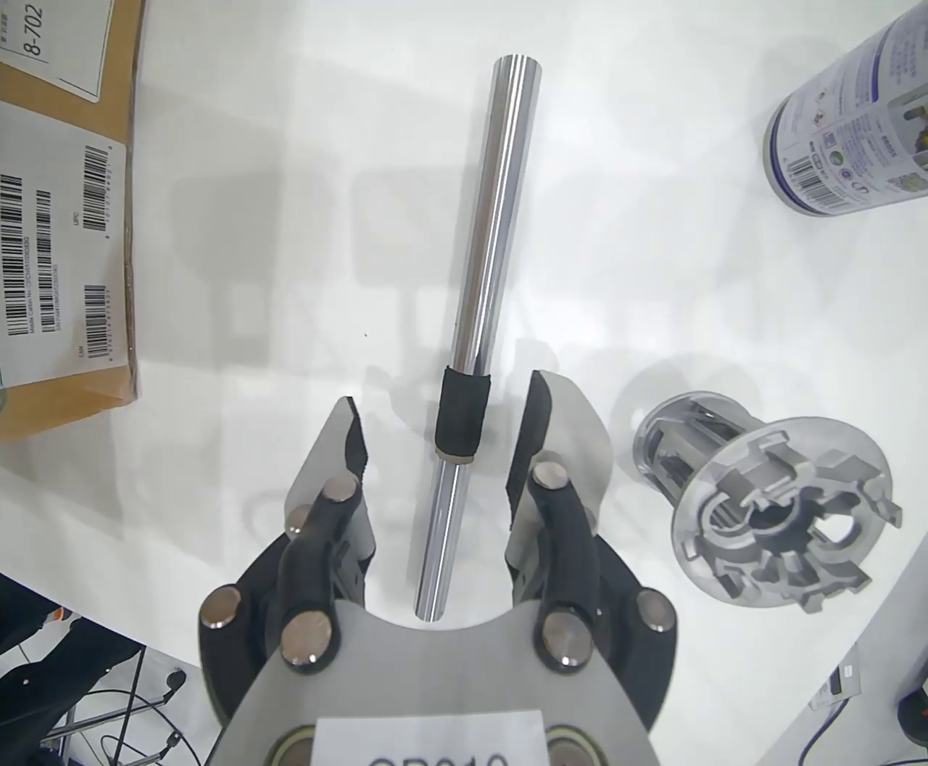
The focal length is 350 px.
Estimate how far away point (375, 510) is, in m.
0.18
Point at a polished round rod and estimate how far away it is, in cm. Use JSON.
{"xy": [492, 216], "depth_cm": 12.1}
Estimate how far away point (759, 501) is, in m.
0.08
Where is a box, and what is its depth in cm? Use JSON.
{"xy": [67, 216], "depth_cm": 12.9}
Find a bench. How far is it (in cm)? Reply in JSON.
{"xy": [653, 289], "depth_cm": 12.8}
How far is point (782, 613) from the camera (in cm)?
15.0
